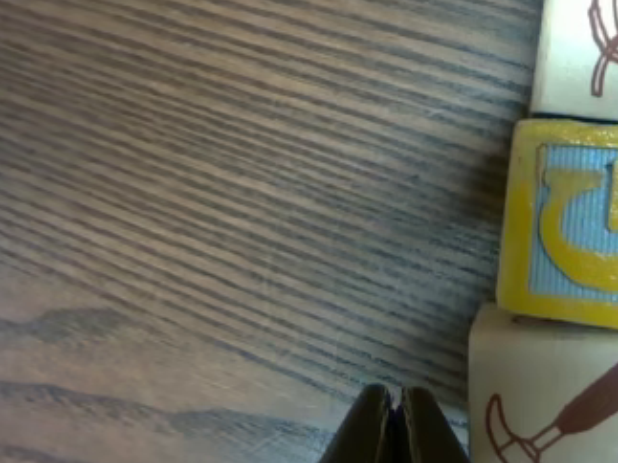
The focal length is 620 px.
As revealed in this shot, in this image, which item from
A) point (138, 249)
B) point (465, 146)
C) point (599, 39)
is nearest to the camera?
point (599, 39)

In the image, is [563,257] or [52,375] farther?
[52,375]

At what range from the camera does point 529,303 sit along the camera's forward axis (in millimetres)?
90

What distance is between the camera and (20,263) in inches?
6.31

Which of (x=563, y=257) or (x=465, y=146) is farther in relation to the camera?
(x=465, y=146)

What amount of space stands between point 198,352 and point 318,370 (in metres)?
0.028

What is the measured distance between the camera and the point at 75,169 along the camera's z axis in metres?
0.154

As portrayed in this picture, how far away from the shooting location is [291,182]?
0.443 feet

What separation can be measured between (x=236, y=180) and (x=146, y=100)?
2.9cm

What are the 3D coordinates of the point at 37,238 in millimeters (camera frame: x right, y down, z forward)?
(-64, 1, 158)

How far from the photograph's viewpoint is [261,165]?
13.7 centimetres

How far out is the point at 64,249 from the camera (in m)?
0.156

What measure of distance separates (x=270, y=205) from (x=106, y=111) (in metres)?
0.047

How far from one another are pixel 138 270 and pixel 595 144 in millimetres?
104

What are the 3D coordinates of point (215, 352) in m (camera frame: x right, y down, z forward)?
(-0.020, 0.027, 0.143)

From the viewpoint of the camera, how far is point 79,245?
0.506 feet

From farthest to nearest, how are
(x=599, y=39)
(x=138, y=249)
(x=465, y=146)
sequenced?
(x=138, y=249)
(x=465, y=146)
(x=599, y=39)

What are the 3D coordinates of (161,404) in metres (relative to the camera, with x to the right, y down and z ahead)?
(-0.032, 0.039, 0.148)

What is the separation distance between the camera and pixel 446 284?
0.124m

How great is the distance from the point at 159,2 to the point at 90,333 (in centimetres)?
7.8

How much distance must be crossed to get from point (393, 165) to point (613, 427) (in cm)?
6.4

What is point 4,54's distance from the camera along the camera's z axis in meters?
0.159

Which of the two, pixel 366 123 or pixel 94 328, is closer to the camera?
pixel 366 123
